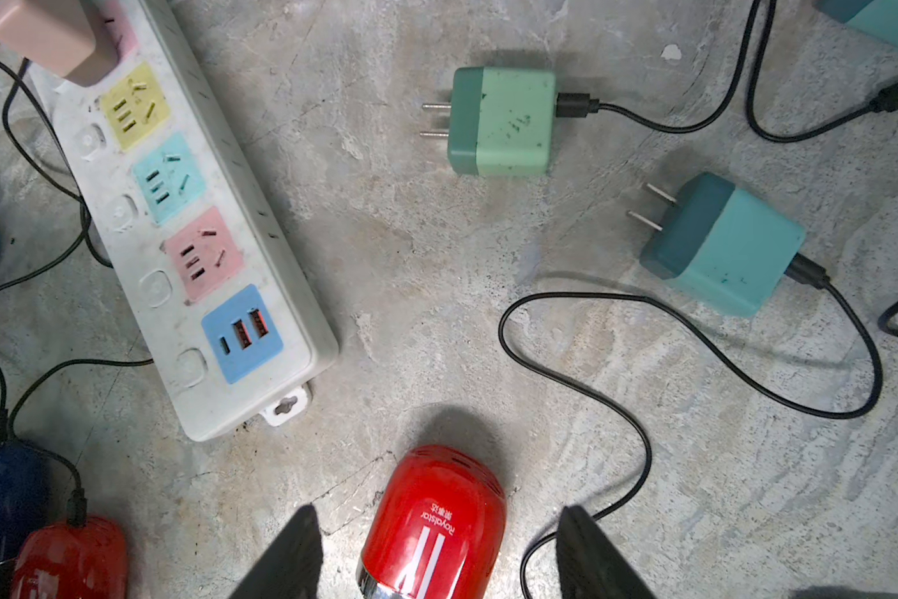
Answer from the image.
What is the remaining forward travel for the fingers to reach the red shaver at (x=68, y=571), in cm?
7.3

Gripper needs to go left or right to reach the red shaver at (x=68, y=571)?
left

Gripper-frame vertical error to the red shaver at (x=68, y=571), in cm? Positive means up.
-13.4

